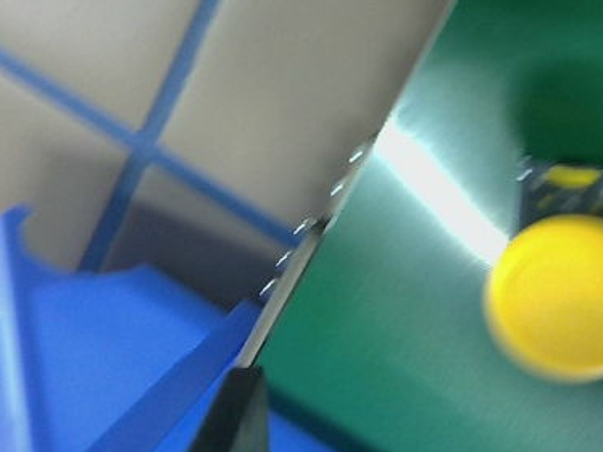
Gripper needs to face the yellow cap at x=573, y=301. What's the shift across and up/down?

3.0 centimeters to the right and 0.7 centimeters up

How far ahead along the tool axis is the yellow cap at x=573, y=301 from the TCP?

3.6 centimeters

